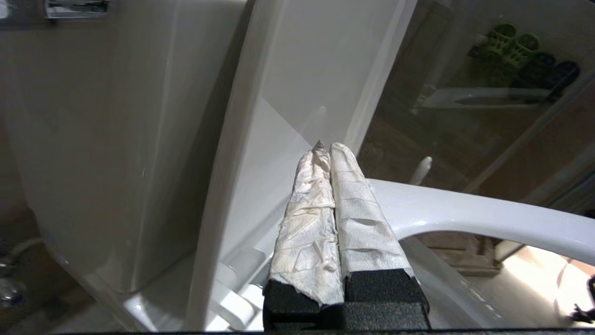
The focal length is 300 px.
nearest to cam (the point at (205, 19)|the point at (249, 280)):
the point at (205, 19)
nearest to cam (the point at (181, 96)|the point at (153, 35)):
the point at (153, 35)
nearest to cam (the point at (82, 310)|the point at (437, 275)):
the point at (437, 275)
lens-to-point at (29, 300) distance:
22.7 in
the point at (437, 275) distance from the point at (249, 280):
11.8 in
